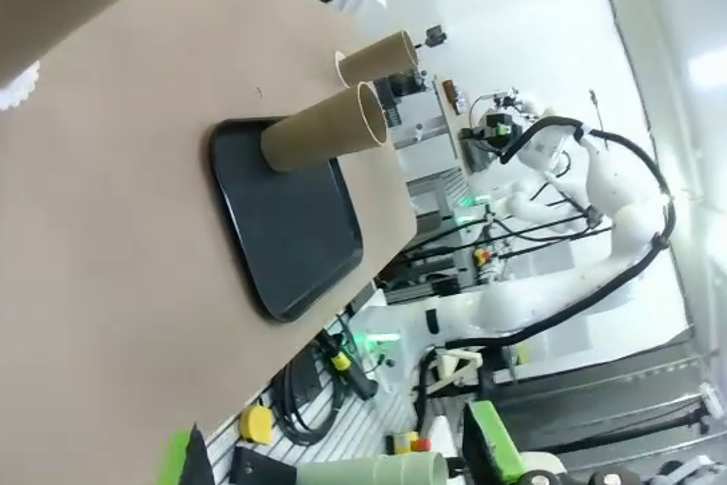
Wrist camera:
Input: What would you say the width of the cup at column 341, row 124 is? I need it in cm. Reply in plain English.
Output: Around 7.1 cm across.
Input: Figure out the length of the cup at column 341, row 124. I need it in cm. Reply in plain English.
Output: Around 17.1 cm, longest side.
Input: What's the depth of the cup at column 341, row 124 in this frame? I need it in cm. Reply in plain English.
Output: The camera is 58.4 cm from the cup at column 341, row 124.
